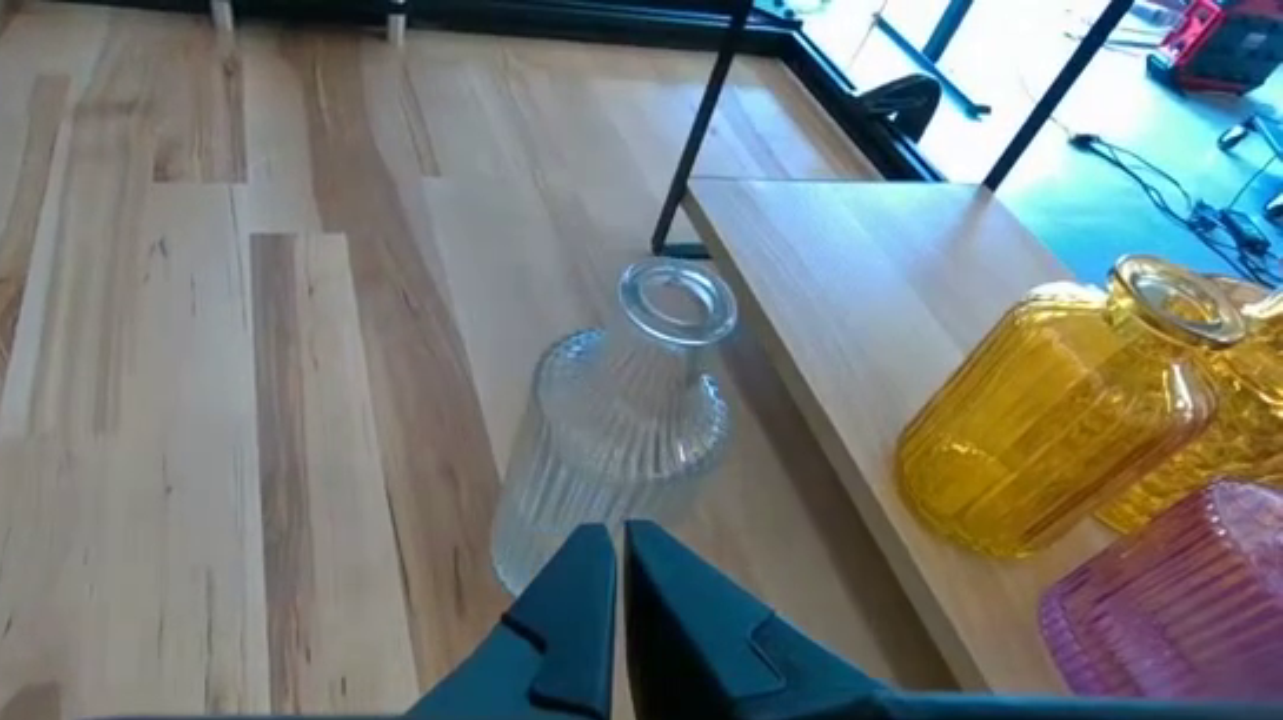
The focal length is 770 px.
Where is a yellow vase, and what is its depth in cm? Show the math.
Position in the image: (1077, 398)
Opposite edges: (1000, 320), (1133, 479)
Span in the image = √((1133 − 1000)² + (479 − 320)²) = 207 px
Real span ≈ 6.0 cm
Depth = focal length × real span ÷ span in the image = 770 × 6.0 ÷ 207 = 22.3 cm
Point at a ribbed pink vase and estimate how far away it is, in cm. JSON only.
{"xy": [1159, 620], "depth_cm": 21.3}
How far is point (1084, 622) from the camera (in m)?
0.234
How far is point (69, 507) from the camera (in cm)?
25.5
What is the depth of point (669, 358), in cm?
18.9
